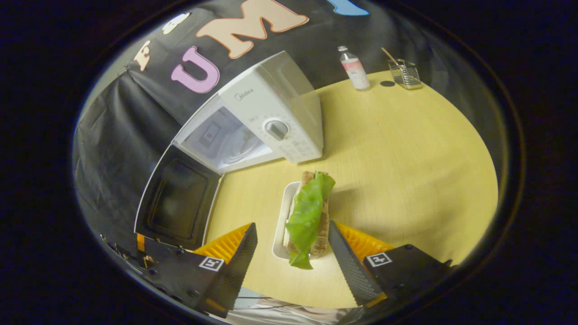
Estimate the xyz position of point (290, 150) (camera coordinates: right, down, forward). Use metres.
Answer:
(0.002, -0.037, 0.297)

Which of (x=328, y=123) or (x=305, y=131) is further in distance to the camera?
(x=328, y=123)

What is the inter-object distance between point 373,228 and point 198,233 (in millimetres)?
488

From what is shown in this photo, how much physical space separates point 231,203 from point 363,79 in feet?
1.935

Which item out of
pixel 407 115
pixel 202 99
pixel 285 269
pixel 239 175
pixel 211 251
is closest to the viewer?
pixel 211 251

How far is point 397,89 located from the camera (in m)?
0.282

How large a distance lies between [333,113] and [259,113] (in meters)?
0.246

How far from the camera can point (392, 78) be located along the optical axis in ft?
1.020

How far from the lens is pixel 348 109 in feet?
1.157

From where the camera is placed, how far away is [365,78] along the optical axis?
0.315m

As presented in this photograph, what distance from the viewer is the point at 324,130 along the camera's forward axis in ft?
1.174

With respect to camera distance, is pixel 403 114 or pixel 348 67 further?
pixel 348 67

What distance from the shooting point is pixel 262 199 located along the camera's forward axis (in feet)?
1.130

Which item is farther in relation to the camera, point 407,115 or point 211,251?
point 407,115

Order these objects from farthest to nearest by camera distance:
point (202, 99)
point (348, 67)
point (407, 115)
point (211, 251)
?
point (202, 99) > point (348, 67) > point (407, 115) > point (211, 251)

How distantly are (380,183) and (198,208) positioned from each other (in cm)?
50.9

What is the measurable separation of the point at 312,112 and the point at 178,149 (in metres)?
0.432

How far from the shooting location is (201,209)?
1.317 feet

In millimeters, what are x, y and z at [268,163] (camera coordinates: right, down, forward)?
(-58, -8, 405)

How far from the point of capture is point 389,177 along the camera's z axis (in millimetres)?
205

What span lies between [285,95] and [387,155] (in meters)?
0.219

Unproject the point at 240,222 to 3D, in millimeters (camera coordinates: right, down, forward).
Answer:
(-129, 167, 339)

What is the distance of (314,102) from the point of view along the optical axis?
34.5cm
